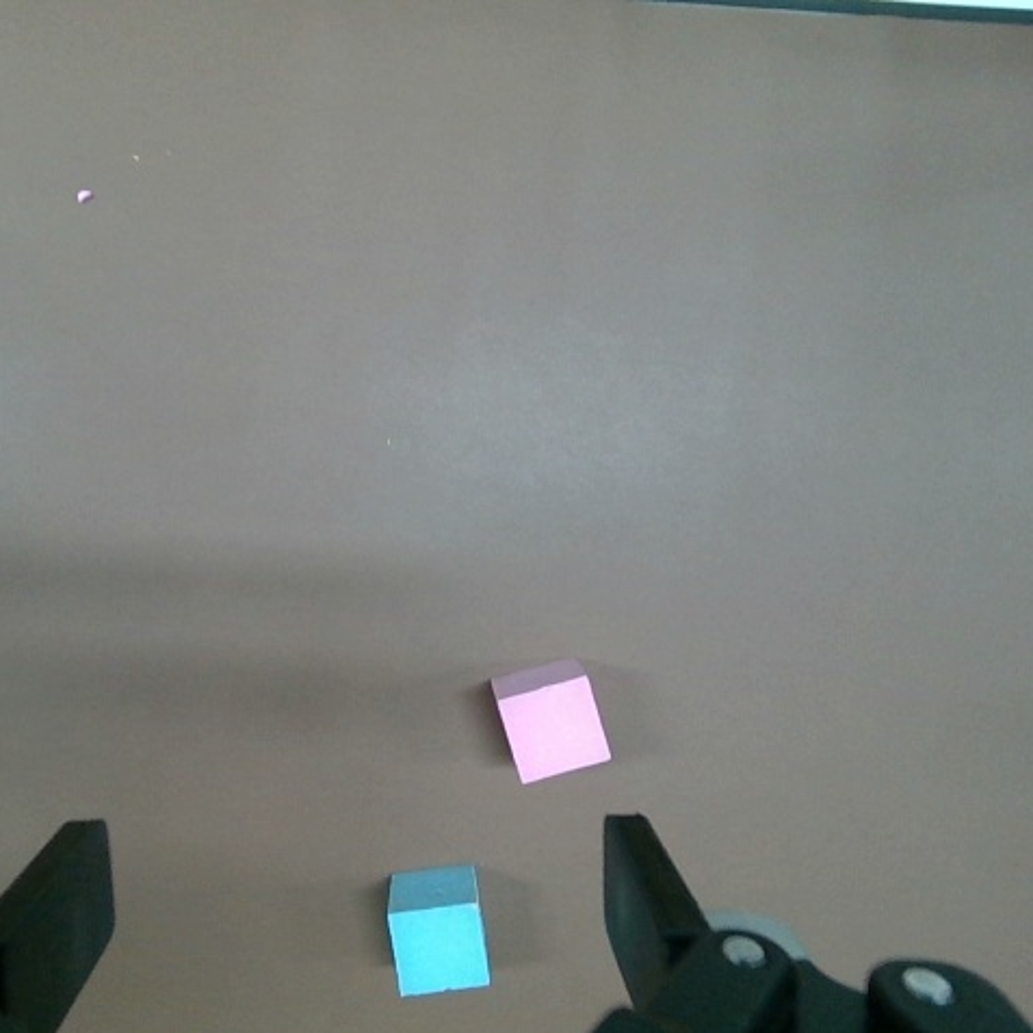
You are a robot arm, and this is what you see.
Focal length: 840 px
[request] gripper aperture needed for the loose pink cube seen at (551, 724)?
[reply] 6 centimeters
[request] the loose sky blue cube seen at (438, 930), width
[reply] 6 centimeters
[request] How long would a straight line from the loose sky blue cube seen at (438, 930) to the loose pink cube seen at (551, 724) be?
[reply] 16 centimeters
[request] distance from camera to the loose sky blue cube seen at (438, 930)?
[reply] 56 centimeters
